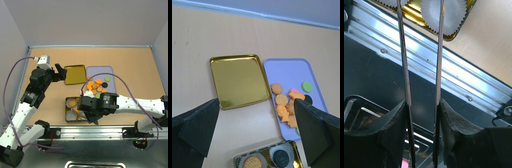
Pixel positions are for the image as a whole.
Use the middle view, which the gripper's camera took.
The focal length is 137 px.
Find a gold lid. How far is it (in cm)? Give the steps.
Location: (240, 80)
Edge pixels: (214, 85), (265, 73)
Span in pixels = sqrt((265 - 214)**2 + (85 - 73)**2) = 52 px
True span ~ 17.8 cm
Depth = focal length * true span / span in pixels = 137 * 17.8 / 52 = 46.9 cm
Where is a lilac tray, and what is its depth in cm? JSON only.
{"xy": [289, 70], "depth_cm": 54.3}
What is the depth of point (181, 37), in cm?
43.9
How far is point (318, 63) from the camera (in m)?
0.624
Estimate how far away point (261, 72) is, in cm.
49.2
